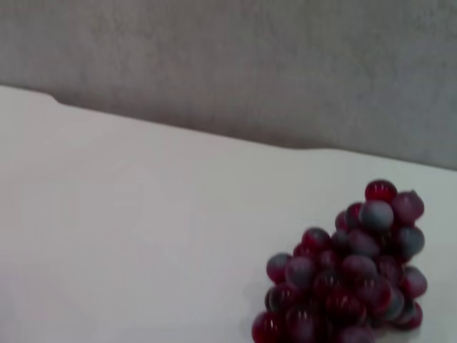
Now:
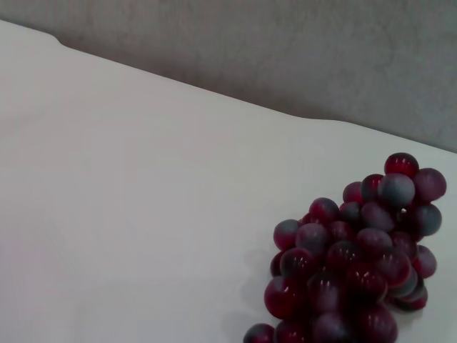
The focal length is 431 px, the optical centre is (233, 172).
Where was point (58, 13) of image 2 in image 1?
[53, 74]
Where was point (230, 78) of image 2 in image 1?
[222, 119]
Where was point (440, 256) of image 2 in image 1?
[438, 271]
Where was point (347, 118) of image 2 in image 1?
[337, 146]
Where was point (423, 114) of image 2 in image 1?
[408, 136]
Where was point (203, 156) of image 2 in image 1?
[201, 196]
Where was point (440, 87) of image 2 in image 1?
[421, 109]
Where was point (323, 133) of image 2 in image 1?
[315, 163]
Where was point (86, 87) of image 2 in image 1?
[85, 141]
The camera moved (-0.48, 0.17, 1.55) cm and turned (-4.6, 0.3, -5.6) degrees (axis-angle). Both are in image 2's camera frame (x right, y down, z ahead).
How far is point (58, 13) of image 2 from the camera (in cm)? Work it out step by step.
In image 1: (53, 74)
Lens distortion: small
Without the rotation = (53, 74) rotated by (4.6, -0.3, 5.6) degrees = (58, 19)
Disparity in y = 19 − 13 = 6 px, too small to triangulate
Depth by eye ≈ 60.1 cm
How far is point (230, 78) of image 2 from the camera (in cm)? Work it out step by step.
In image 1: (222, 119)
Lens distortion: small
Without the rotation = (222, 119) rotated by (4.6, -0.3, 5.6) degrees = (227, 83)
Disparity in y = 83 − 78 = 5 px, too small to triangulate
Depth by eye ≈ 52.3 cm
